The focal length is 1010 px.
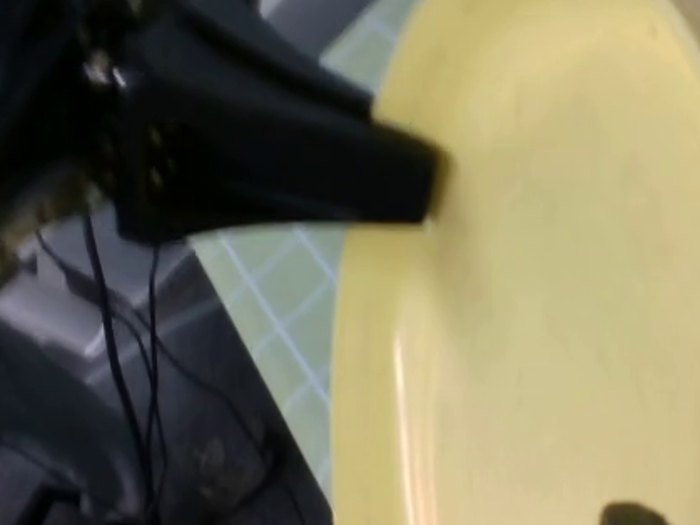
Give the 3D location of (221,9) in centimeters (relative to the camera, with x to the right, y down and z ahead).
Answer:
(-3.2, -6.3, 25.7)

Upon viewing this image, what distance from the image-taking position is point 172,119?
0.756 ft

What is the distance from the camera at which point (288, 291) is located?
54.8 cm

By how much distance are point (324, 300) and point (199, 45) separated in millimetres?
293

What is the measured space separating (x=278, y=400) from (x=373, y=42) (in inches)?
8.87

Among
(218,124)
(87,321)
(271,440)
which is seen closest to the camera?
(218,124)

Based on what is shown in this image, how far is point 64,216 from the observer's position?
234mm

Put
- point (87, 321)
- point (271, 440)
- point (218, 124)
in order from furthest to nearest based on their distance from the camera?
point (87, 321)
point (271, 440)
point (218, 124)

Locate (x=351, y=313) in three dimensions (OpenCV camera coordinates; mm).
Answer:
(0, 13, 266)

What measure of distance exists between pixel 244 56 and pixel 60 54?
41 mm

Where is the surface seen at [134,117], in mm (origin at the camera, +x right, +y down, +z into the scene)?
(-48, -32, 230)

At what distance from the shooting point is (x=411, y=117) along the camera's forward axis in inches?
9.39

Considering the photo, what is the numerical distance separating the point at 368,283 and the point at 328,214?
2.8 centimetres

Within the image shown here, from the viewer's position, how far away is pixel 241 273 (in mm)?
582

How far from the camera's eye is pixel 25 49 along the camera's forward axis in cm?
23.2

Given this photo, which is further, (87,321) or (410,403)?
(87,321)

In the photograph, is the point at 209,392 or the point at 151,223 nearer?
the point at 151,223

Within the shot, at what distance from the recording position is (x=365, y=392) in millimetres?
266

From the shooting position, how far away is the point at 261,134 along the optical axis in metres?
0.233

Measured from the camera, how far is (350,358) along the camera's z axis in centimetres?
26.7

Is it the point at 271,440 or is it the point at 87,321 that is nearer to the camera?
the point at 271,440

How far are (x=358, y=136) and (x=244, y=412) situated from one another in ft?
4.400
